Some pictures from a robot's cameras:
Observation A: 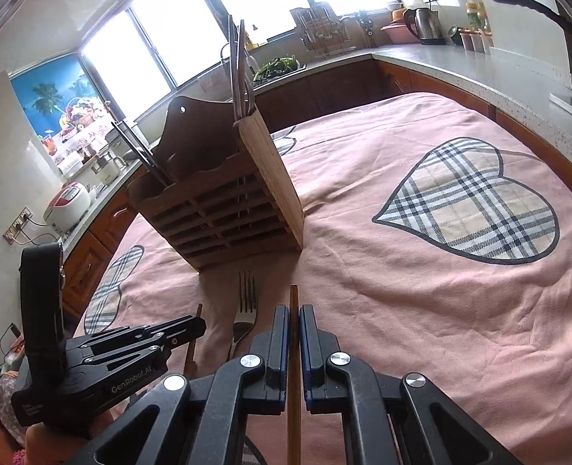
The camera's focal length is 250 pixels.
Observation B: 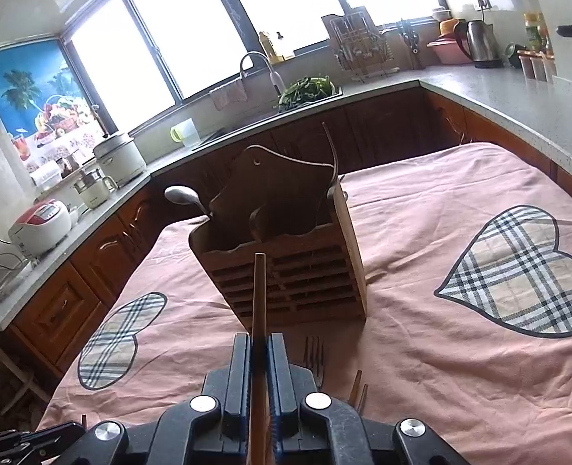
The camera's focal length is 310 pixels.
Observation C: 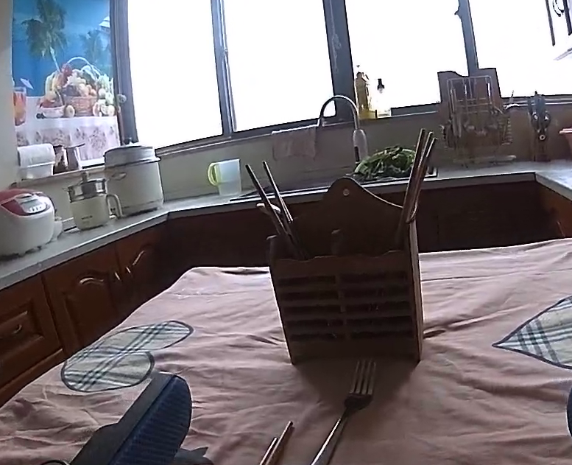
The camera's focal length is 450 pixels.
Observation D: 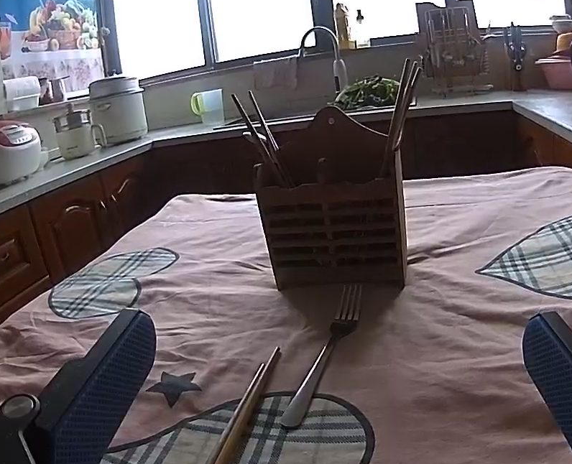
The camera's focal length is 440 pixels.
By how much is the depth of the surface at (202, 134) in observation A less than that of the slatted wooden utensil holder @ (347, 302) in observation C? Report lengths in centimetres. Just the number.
21.8

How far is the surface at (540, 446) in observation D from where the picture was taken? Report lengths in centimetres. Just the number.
21.1

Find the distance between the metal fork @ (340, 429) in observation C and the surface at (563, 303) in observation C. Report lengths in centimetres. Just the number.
32.3

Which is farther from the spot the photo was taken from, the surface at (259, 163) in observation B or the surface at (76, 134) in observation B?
surface at (76, 134) in observation B

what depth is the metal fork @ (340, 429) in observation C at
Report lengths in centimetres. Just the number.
34.1

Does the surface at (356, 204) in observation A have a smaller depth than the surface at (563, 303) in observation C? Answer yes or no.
Yes

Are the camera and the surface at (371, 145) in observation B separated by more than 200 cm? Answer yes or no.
No

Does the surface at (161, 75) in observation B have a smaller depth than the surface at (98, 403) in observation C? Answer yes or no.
No

